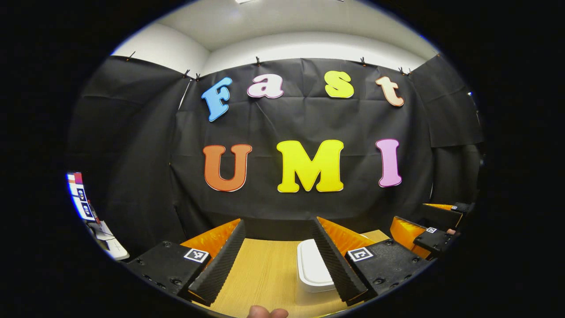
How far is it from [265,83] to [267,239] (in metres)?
1.010

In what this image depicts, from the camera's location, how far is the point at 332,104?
65.7 cm

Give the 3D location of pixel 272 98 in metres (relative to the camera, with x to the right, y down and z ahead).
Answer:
(-0.043, -0.392, 0.700)

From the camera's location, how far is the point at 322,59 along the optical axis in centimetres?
66.3

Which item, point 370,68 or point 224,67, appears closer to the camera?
point 370,68

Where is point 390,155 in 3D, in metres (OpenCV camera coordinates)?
(0.600, -0.040, 0.599)

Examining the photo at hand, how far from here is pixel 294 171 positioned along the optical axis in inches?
26.16

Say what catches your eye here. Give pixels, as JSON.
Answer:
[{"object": "desk", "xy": [265, 274]}, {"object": "bin", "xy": [312, 268]}]

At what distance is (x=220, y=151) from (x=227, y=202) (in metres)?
0.316

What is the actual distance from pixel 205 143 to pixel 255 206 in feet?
1.607

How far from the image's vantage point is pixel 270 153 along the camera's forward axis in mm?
683

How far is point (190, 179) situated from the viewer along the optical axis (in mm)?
727

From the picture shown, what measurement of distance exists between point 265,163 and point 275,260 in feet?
1.700

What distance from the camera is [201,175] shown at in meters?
0.722

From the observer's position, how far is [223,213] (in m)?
0.694

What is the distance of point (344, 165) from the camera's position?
653mm
